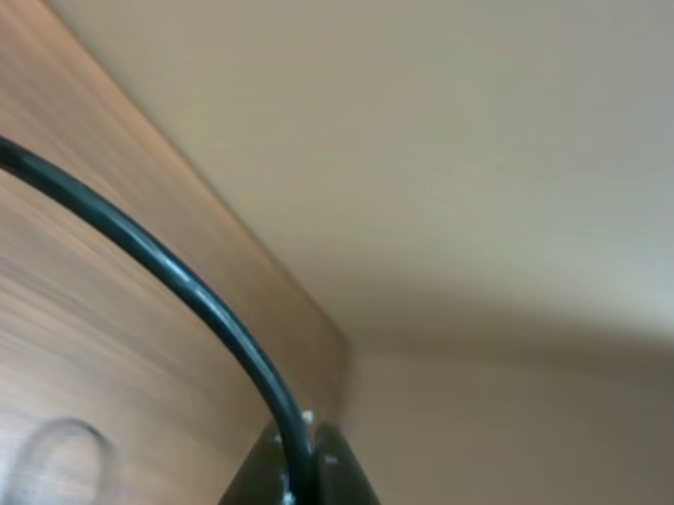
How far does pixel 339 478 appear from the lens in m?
0.072

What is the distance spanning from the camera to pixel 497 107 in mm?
538

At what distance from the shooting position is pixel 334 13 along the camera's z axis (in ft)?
1.563

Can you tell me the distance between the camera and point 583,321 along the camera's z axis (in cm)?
90.0

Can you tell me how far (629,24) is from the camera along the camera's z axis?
0.437m

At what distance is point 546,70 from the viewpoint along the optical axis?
0.489 m

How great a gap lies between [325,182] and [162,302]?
232mm

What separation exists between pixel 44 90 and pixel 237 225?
12.66 inches

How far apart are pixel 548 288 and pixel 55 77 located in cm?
66.0

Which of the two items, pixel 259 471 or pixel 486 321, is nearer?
pixel 259 471

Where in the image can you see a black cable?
(88, 209)

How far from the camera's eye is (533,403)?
42.22 inches

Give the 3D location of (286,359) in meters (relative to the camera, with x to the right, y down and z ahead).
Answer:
(-0.077, 0.161, 0.900)

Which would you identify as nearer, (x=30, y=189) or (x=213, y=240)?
(x=30, y=189)

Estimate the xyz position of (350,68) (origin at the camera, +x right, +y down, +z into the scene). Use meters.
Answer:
(0.012, -0.164, 0.528)

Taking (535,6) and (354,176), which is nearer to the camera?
(535,6)

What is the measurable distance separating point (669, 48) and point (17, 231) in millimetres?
532

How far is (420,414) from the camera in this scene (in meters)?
1.137
